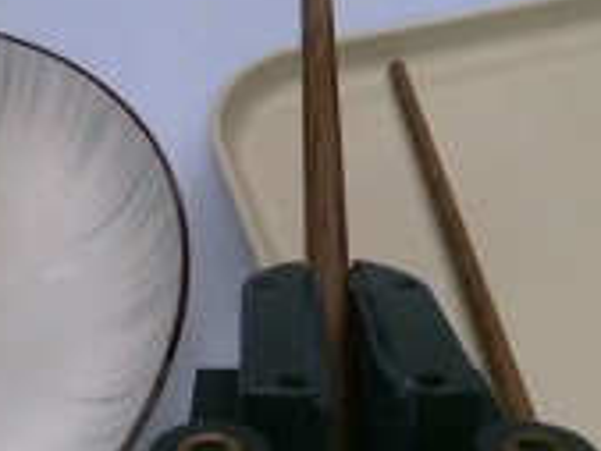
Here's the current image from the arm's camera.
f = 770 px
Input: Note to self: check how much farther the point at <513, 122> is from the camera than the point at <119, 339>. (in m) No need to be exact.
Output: 0.07
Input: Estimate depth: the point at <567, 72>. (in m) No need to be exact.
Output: 0.26
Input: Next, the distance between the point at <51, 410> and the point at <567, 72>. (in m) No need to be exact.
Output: 0.19
